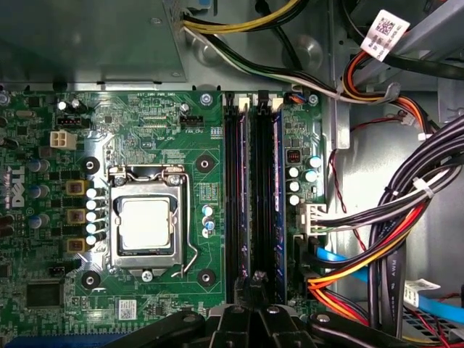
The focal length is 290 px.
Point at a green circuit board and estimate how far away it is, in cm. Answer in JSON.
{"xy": [135, 128], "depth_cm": 19.0}
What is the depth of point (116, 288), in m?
0.186
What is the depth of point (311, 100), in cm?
19.4
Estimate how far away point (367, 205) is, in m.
0.211
